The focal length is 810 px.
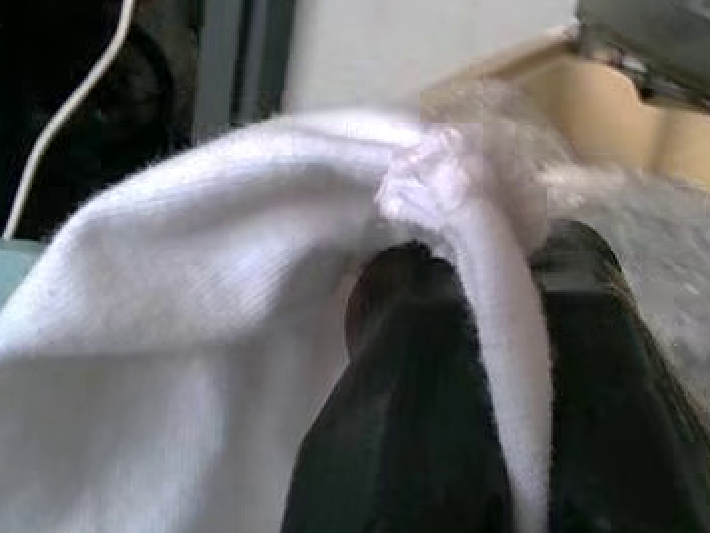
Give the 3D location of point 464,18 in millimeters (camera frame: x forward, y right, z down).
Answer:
(763, 106, -241)

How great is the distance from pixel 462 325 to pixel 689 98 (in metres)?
0.555

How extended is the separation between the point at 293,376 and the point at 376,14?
76.2 centimetres

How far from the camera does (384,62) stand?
82.0 cm

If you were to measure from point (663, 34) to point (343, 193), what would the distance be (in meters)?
0.547

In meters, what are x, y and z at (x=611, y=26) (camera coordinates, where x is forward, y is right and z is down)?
(0.576, 0.191, -0.178)

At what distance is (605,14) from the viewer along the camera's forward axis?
1.884ft

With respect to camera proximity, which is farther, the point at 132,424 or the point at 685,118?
the point at 685,118

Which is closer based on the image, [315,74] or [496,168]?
[496,168]

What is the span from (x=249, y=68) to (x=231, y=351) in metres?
0.783

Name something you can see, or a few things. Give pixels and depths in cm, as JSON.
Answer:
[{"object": "garment", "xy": [162, 321], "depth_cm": 8.7}]

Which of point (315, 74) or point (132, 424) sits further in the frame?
point (315, 74)

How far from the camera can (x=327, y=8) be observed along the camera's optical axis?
0.827 m

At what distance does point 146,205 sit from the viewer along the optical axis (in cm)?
8.3

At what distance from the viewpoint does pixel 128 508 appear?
0.095 metres

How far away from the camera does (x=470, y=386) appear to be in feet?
0.200

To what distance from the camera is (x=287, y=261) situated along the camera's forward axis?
0.272 feet

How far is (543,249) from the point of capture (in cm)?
7.4
